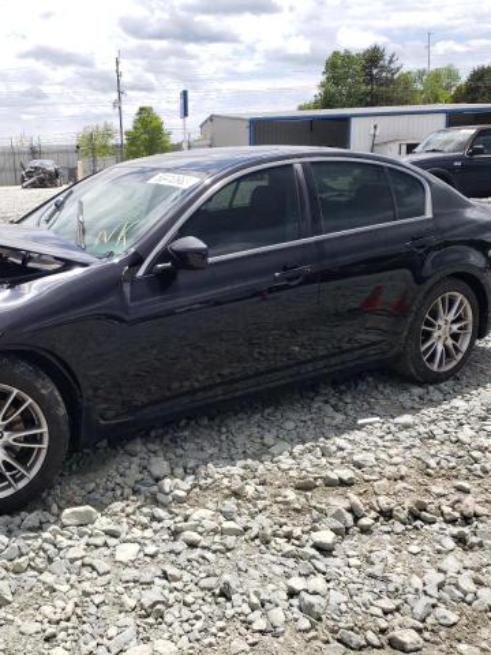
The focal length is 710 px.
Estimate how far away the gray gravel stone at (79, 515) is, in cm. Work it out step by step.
Opposite edges: (60, 519), (98, 513)
Actual span ≈ 19.1 cm
Span in pixels = √((98 − 60)² + (519 − 513)²) = 38 px
Depth = focal length × actual span / span in pixels = 710 × 19.1 / 38 = 356.9 cm
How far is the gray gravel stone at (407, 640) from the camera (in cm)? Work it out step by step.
Opposite edges: (387, 640), (423, 640)
Actual span ≈ 13.4 cm
Span in pixels = 423 − 387 = 36 px
Depth = focal length × actual span / span in pixels = 710 × 13.4 / 36 = 264.3 cm
